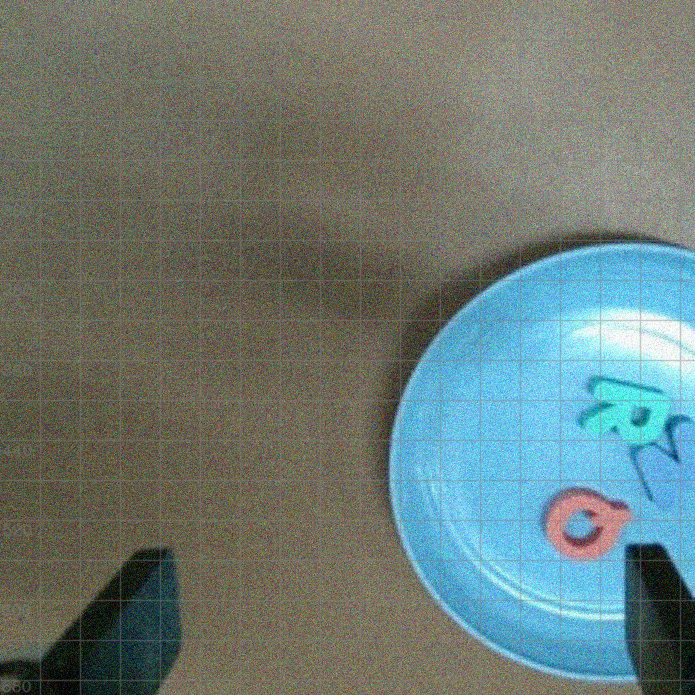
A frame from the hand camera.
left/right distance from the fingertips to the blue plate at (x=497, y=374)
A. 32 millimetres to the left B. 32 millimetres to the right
B
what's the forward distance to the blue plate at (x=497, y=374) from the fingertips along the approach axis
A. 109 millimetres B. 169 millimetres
B
